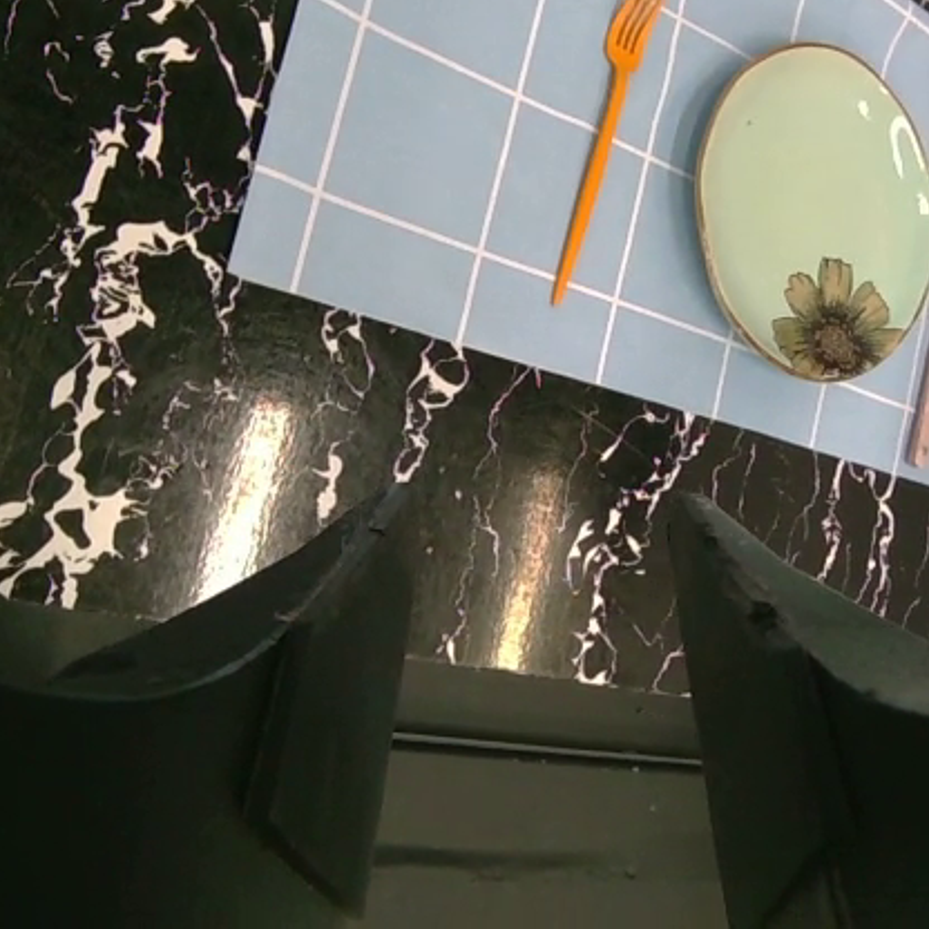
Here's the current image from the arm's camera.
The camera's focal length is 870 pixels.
Q: The pale green flower-printed plate seen at (x=813, y=179) would linger in the frame longest under a pan in which direction, right or left?
a) right b) left
A: a
Q: Which side of the image is free of the pale green flower-printed plate seen at (x=813, y=179), right or left?
a) left b) right
A: a
